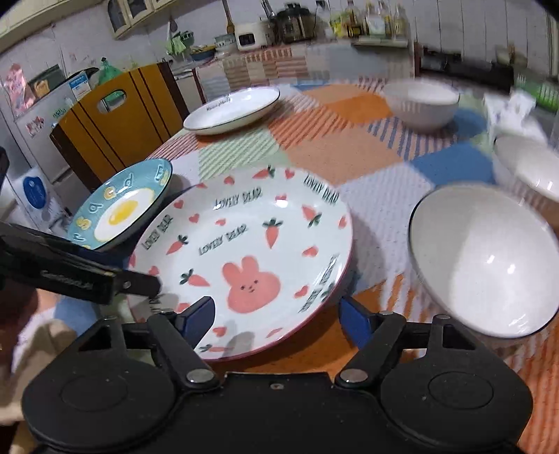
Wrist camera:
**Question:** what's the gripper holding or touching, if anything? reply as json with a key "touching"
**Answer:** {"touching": "plate with a bunny design"}

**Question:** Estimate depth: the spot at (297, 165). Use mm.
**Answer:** roughly 317 millimetres

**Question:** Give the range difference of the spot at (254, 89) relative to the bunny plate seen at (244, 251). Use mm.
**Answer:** roughly 281 millimetres

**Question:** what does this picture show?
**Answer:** a black gripper reaches over a kitchen table with a patchwork-style cloth, where there's a pink-rimmed plate with a bunny and carrots on it, some other plates and several white bowls.

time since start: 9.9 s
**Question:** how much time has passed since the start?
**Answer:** 9.9 s have passed since the start.

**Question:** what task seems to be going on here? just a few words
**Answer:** picking up or placing a plate

